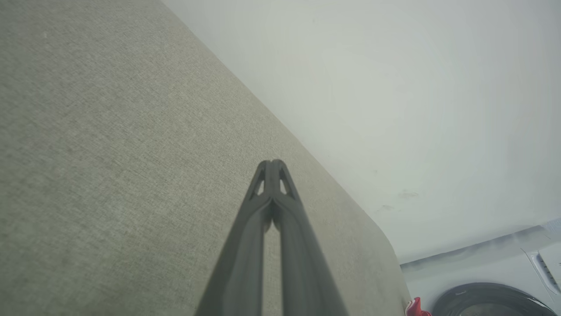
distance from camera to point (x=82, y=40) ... 19.4 cm
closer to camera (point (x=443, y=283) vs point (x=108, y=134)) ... point (x=108, y=134)
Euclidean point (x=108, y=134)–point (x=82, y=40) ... 10.5 cm
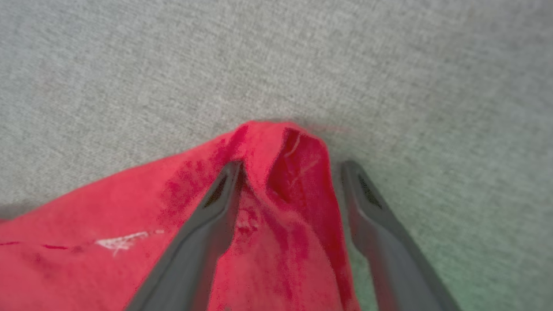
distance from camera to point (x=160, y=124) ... 10.6 cm
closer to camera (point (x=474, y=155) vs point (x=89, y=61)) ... point (x=474, y=155)
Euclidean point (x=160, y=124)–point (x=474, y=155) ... 10.7 cm
